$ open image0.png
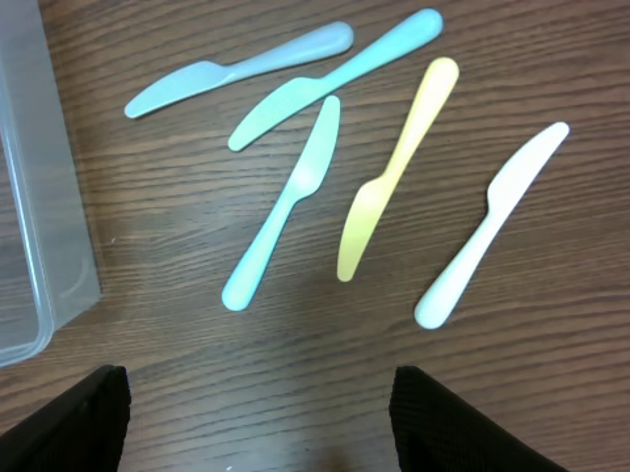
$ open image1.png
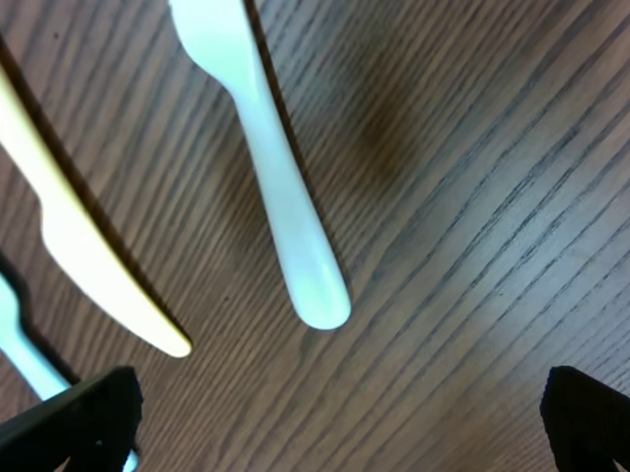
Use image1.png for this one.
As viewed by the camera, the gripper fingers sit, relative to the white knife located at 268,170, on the right.
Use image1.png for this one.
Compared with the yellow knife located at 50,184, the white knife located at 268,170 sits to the right in the photo.
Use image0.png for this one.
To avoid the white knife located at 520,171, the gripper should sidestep left.
